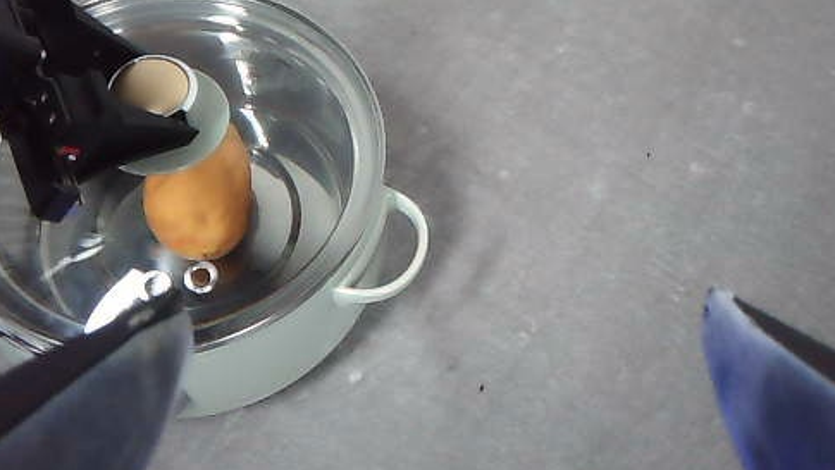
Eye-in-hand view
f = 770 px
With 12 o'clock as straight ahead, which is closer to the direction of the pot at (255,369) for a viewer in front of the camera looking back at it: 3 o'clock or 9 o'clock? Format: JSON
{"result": "3 o'clock"}

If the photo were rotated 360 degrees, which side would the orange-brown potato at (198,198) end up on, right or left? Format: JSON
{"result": "left"}

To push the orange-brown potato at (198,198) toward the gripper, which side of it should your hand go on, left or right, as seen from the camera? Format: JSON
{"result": "left"}

